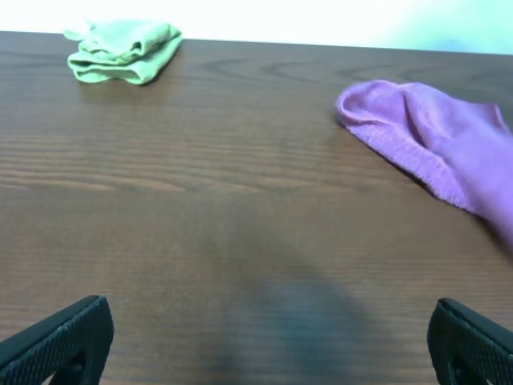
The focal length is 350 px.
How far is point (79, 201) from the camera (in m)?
0.301
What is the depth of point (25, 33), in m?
0.538
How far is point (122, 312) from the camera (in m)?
0.234
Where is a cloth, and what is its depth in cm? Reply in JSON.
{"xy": [128, 47], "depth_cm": 42.9}
